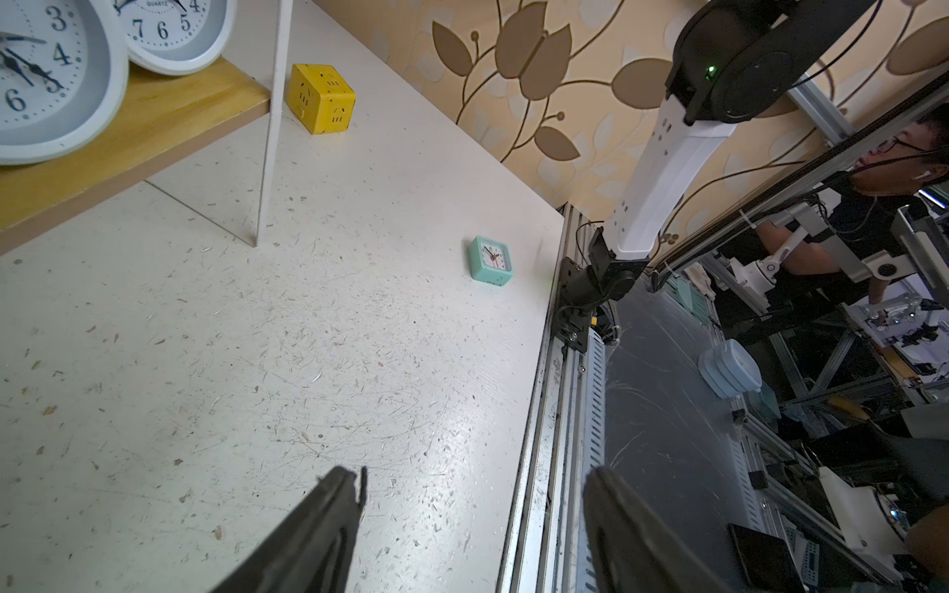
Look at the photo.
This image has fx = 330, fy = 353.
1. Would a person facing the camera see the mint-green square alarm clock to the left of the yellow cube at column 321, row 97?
yes
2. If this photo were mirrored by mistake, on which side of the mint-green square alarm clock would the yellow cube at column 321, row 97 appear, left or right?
right
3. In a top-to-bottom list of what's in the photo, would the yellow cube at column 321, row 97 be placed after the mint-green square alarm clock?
no
